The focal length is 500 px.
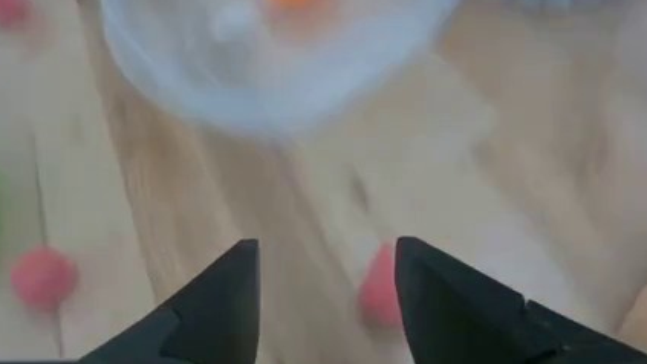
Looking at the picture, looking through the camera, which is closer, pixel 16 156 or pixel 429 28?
pixel 429 28

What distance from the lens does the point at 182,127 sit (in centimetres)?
26.1

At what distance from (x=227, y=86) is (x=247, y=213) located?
0.257 feet

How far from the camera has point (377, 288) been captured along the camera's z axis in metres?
0.204

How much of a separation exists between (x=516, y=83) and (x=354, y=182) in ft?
0.307

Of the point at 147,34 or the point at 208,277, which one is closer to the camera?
the point at 208,277

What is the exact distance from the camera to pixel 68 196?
24.8 centimetres

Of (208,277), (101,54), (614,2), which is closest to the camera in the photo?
(208,277)

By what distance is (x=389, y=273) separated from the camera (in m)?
0.206

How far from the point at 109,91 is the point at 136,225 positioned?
9.6 centimetres

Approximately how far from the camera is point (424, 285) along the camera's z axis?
0.294 ft

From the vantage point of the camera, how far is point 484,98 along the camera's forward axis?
24.5 centimetres

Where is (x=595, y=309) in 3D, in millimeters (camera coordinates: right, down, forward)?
(100, 47, 192)

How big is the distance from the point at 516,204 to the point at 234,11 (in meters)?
0.192

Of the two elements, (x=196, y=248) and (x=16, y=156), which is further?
(x=16, y=156)

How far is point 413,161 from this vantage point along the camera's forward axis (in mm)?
232

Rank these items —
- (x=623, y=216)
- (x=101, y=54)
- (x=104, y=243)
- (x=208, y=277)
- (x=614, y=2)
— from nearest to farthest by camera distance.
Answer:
(x=208, y=277)
(x=623, y=216)
(x=104, y=243)
(x=614, y=2)
(x=101, y=54)

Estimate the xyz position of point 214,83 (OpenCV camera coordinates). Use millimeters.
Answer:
(-60, -55, 270)

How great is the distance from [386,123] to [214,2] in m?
0.142

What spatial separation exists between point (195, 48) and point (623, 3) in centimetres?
22.9

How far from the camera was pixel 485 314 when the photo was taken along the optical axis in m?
0.072

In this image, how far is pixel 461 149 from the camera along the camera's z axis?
23.2cm

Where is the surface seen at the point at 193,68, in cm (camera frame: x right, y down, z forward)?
(-7.5, -6.5, 27.8)
